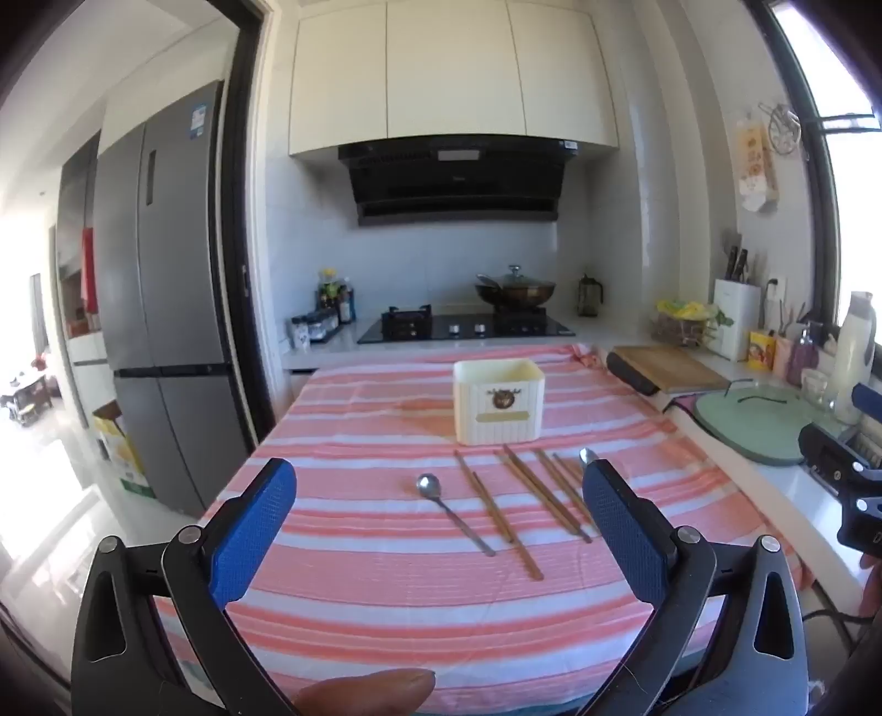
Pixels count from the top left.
**Question:** What is the true 3D distance from the black gas hob at (x=420, y=324) to the striped cloth at (x=365, y=582)? Measure in centimetres. Format: JSON
**Answer:** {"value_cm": 103}

**Question:** Need depth of the striped cloth at (x=365, y=582) from the camera. Measure in centimetres. Format: JSON
**Answer:** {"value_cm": 33}

**Question:** For my lab report, what is the width of the cream rectangular bin at (x=497, y=396)? Measure in centimetres. Format: JSON
**Answer:** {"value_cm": 16}

**Question:** Hey, which is nearer the camera, the metal spoon at (x=427, y=483) or the black gas hob at (x=420, y=324)? Format: JSON
**Answer:** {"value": "metal spoon"}

